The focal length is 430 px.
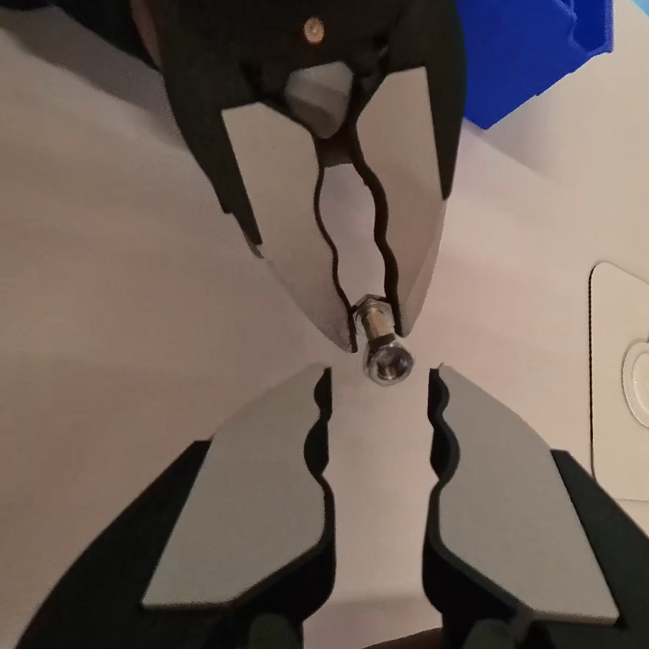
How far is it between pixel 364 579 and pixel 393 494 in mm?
51

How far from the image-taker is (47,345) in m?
0.203

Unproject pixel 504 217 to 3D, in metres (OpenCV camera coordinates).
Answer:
(0.150, -0.085, 0.351)

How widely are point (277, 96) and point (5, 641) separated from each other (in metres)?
0.227

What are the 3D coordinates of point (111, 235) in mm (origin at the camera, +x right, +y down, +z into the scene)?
(-97, -38, 227)

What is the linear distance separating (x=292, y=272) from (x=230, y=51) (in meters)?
0.065

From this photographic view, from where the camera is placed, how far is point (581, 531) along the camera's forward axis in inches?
2.44

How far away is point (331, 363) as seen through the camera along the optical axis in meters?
0.255

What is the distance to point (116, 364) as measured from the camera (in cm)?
21.1

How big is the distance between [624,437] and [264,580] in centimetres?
41.0

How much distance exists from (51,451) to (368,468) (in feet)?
0.507

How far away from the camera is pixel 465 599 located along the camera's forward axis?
0.196ft

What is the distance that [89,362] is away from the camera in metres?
0.207

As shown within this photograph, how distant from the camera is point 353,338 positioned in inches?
6.91

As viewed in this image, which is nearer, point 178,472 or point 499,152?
point 178,472

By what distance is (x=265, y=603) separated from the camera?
0.061 metres

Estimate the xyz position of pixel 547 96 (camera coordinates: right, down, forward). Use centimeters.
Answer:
(21.4, -20.9, 41.7)

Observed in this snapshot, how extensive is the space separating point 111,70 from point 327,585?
26.7 cm

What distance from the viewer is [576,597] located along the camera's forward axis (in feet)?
0.171
